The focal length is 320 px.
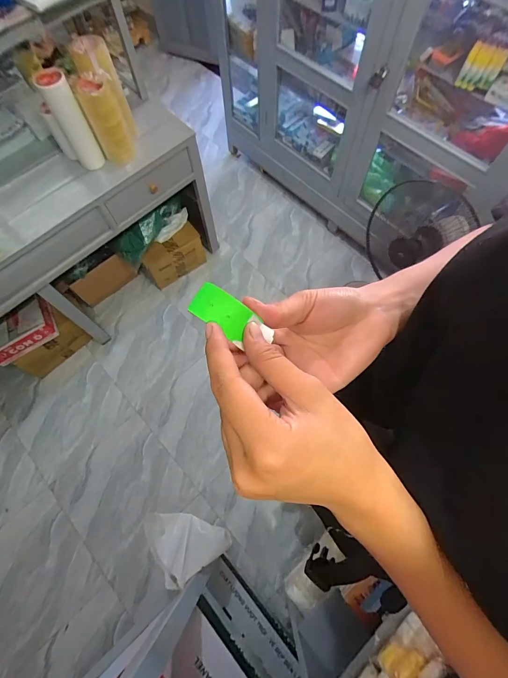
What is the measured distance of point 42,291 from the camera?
1.343m

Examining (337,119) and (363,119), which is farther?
(337,119)

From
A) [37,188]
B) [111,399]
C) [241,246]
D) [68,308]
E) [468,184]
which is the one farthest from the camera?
[241,246]

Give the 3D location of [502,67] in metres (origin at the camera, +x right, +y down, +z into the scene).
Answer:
(0.789, -0.862, 1.032)

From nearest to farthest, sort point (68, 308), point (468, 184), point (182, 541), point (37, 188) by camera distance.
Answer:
point (182, 541)
point (468, 184)
point (37, 188)
point (68, 308)

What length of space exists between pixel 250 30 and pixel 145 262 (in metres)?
1.308

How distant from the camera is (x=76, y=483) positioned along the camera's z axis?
158.1 centimetres

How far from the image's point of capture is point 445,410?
0.638 feet

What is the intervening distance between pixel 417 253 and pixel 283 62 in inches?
45.74

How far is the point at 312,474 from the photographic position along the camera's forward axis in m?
0.151

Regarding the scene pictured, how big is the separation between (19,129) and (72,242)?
1.626 ft

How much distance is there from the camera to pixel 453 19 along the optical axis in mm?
1104

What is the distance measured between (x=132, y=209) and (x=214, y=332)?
4.718 ft

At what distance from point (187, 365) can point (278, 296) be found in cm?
66.6

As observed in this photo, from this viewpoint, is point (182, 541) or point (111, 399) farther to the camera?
point (111, 399)

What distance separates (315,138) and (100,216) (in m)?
1.275

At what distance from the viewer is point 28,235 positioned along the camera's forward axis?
129.4cm

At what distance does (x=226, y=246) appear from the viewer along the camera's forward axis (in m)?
2.070

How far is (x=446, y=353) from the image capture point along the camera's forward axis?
20.2 cm

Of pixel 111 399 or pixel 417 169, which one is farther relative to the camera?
pixel 111 399

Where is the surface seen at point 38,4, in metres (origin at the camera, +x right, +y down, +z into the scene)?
(-0.686, -1.065, 1.035)

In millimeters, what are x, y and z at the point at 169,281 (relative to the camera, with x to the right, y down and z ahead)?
(-525, -356, 2018)

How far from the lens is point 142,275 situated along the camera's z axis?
1988 millimetres
